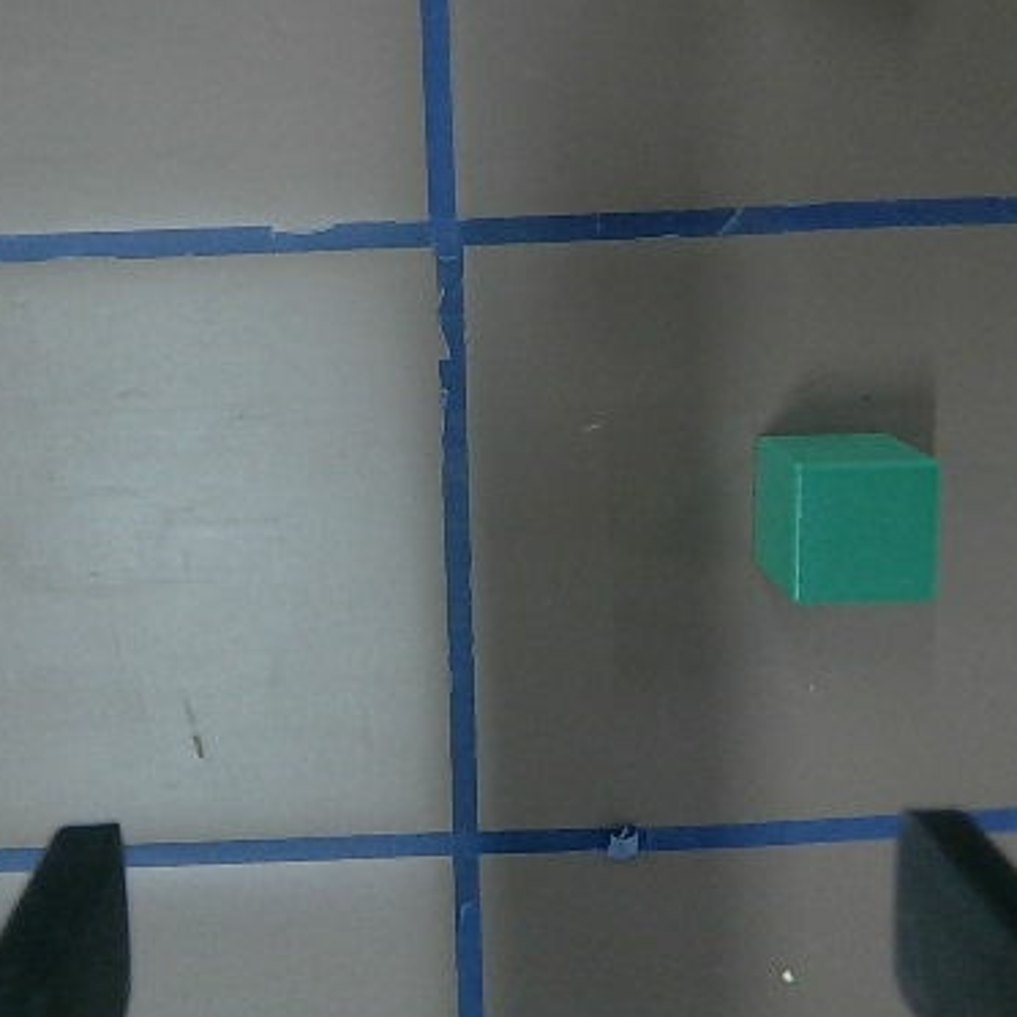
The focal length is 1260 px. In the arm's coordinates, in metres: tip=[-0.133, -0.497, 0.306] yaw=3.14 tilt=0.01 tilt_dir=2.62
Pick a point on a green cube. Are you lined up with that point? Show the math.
Green cube: at (846, 508)
Where the gripper would land: (437, 448)
Gap right in the image ≈ 0.136 m
Gap up in the image ≈ -0.015 m
Image right, in the arm's axes = (cos(yaw), sin(yaw)) = (cos(3.14), sin(3.14)) = (-1.000, 0.002)
Image up, in the arm's axes = (-sin(yaw), cos(yaw)) = (-0.002, -1.000)
Move = gap right × image right + gap up × image up = 0.136 × (-1.000, 0.002) + (-0.015) × (-0.002, -1.000) = (-0.136, 0.015) m
Goal = tip + move = (-0.133, -0.497) + (-0.136, 0.015) = (-0.269, -0.482) m
Distance to move = √((-0.136)² + 0.015²) = 0.137 m
Lined up (within 0.02 m)? 0.137 ≥ 0.02, so no
